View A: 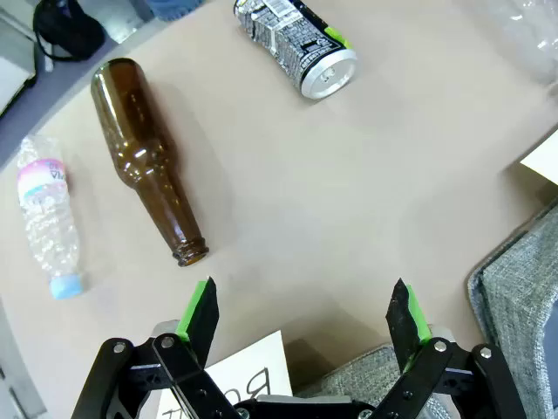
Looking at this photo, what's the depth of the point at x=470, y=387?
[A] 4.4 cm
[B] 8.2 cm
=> B
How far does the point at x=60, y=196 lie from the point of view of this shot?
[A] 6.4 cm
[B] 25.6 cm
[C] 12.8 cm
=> B
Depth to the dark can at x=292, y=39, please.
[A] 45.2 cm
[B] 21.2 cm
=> B
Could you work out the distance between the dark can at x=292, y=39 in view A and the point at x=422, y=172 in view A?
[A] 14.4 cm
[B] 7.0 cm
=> A
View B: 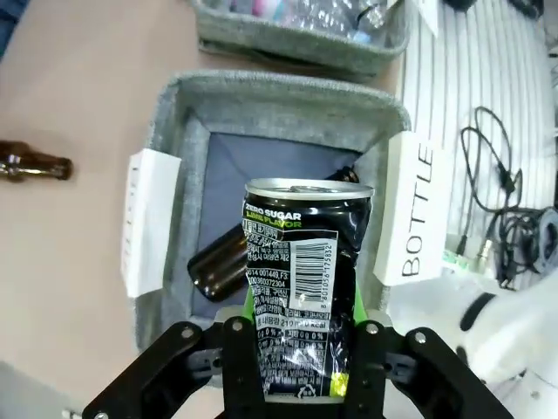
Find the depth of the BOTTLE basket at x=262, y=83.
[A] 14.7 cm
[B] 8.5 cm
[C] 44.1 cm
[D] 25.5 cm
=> D
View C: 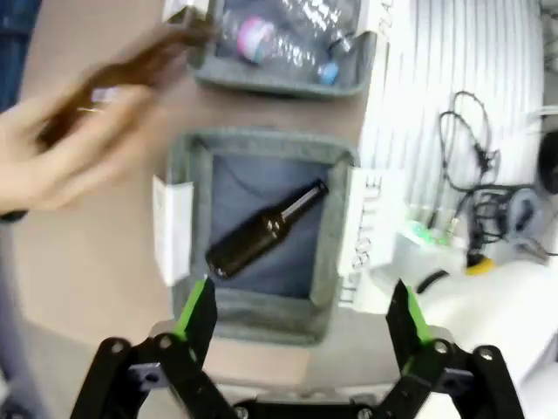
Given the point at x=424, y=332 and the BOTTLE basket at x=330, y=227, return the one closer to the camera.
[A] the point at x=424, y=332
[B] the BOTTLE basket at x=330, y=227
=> A
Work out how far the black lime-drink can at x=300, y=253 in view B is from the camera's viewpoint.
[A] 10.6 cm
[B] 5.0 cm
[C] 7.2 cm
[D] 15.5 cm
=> A
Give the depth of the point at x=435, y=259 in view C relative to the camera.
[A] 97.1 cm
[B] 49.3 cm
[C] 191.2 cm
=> B
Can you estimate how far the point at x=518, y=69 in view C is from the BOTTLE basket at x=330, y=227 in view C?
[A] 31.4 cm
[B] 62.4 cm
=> B
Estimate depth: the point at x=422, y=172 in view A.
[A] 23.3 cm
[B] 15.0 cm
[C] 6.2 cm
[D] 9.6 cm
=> A
